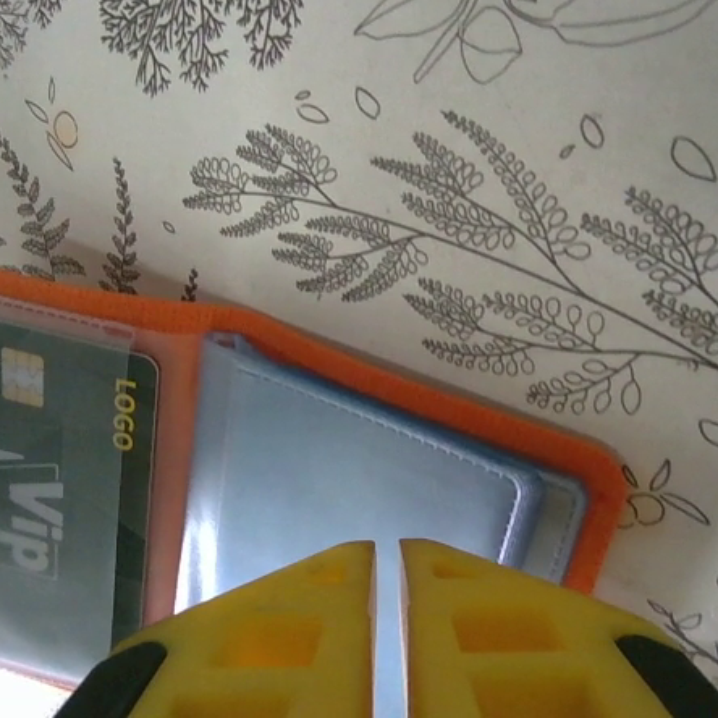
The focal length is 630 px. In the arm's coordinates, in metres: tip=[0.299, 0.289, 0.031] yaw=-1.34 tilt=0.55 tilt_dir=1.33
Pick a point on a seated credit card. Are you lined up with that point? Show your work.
Seated credit card: at (21, 463)
Going straight down, the gripper lands at: (423, 531)
Offset right in the image ≈ -0.081 m
Offset up in the image ≈ 0.002 m
Image right, in the arm's axes = (cos(yaw), sin(yaw)) = (cos(-1.34), sin(-1.34)) = (0.229, -0.973)
Image up, in the arm's axes = (-sin(yaw), cos(yaw)) = (0.973, 0.229)
Move = offset right × image right + offset up × image up = -0.081 × (0.229, -0.973) + 0.002 × (0.973, 0.229) = (-0.017, 0.079) m
New position = tip + move = (0.299, 0.289) + (-0.017, 0.079) = (0.282, 0.368) m
Distance to move = √((-0.017)² + 0.079²) = 0.081 m
Lined up (within 0.02 m)? 0.081 ≥ 0.02, so no
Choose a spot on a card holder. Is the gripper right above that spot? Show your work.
Card holder: at (262, 443)
Going straight down, the gripper lands at: (423, 531)
Offset right in the image ≈ -0.031 m
Offset up in the image ≈ 0.010 m
Image right, in the arm's axes = (cos(yaw), sin(yaw)) = (cos(-1.34), sin(-1.34)) = (0.229, -0.973)
Image up, in the arm's axes = (-sin(yaw), cos(yaw)) = (0.973, 0.229)
Move = offset right × image right + offset up × image up = -0.031 × (0.229, -0.973) + 0.010 × (0.973, 0.229) = (0.003, 0.032) m
New position = tip + move = (0.299, 0.289) + (0.003, 0.032) = (0.302, 0.321) m
Distance to move = √(0.003² + 0.032²) = 0.032 m
Lined up (within 0.02 m)? 0.032 ≥ 0.02, so no
